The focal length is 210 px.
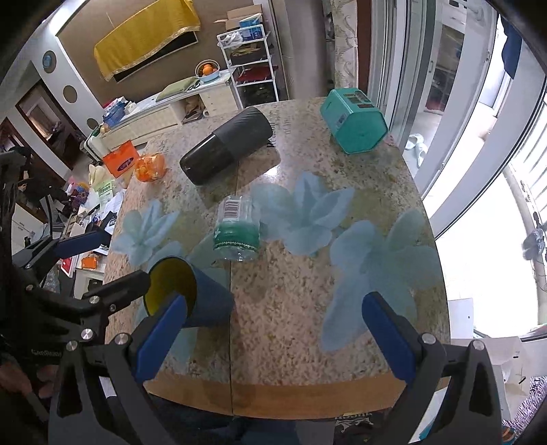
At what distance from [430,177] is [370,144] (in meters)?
0.588

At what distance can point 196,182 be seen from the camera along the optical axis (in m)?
0.357

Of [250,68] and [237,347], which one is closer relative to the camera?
[237,347]

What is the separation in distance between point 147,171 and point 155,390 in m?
0.435

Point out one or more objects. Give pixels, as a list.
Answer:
- cup (191,298)

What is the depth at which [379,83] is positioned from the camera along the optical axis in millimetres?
1102

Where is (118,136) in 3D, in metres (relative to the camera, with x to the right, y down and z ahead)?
(-1.748, -1.071, 1.659)

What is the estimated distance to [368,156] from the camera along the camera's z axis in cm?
35.2

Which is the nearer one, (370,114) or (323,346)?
(323,346)

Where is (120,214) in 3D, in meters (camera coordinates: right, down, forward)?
(-0.380, -0.045, 0.411)

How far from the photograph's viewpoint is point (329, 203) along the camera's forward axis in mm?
325

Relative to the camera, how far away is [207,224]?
348 mm

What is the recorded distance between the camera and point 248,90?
1476 millimetres

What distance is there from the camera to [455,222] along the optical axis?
54.8cm

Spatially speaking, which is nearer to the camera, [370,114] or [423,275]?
[423,275]

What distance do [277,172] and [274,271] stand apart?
0.179 metres

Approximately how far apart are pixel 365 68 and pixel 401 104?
0.509 m

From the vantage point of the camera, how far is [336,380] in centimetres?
21.7
